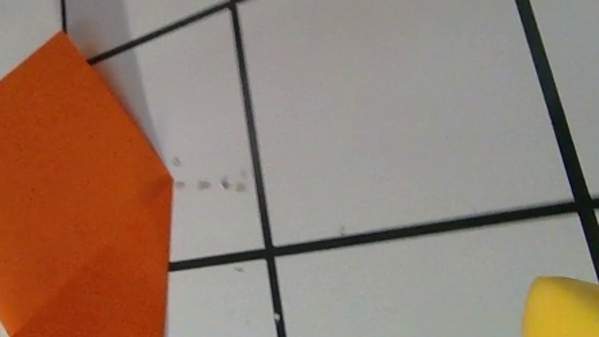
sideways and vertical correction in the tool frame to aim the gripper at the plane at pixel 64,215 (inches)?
3.1 in to the left, 2.7 in down
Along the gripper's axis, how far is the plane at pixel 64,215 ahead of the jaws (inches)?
4.6 in
